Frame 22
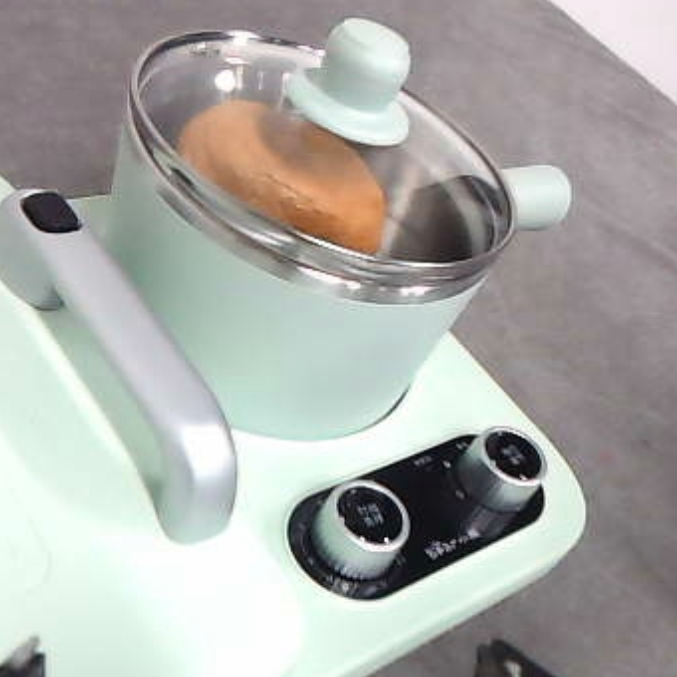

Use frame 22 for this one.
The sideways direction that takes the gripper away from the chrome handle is right.
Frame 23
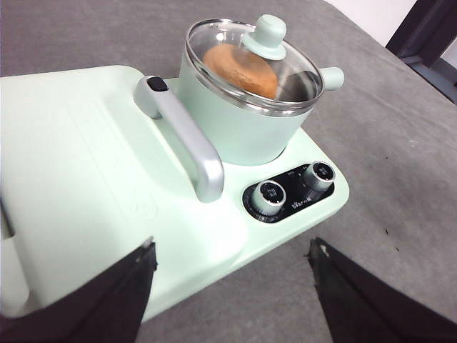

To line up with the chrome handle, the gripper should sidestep left.
